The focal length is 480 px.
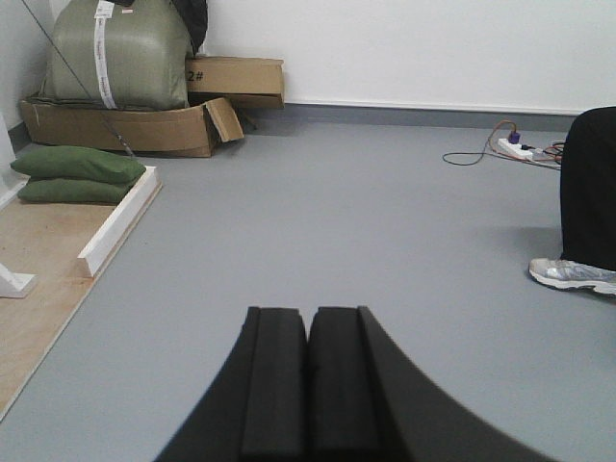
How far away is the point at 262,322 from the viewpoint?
0.128 m

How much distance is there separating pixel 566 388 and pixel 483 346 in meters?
0.217

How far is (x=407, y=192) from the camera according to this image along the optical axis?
81.84 inches

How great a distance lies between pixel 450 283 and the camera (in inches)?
61.55

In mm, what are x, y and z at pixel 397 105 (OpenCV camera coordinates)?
(505, -616, 2689)

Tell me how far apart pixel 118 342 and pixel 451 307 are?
0.972 m

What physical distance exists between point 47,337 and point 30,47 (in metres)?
1.728

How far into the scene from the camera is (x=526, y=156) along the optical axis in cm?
238.4

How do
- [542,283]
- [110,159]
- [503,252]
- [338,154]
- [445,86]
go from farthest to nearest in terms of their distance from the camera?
[445,86], [338,154], [110,159], [503,252], [542,283]

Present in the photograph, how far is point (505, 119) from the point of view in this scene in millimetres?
2683

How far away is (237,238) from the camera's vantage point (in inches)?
69.11

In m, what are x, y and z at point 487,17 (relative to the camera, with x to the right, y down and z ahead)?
(0.903, -0.988, 2.408)

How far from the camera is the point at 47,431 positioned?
107.7cm

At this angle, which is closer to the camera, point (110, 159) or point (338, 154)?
point (110, 159)

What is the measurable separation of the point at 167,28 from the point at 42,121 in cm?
73.2

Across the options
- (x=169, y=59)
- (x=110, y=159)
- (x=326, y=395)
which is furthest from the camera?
(x=169, y=59)

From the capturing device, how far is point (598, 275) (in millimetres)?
1484

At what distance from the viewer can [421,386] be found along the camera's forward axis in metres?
0.101

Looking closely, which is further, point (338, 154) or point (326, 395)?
point (338, 154)

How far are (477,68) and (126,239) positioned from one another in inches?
77.32

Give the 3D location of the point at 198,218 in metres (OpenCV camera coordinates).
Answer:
(-0.423, 0.017, 1.857)

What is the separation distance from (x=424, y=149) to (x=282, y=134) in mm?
766
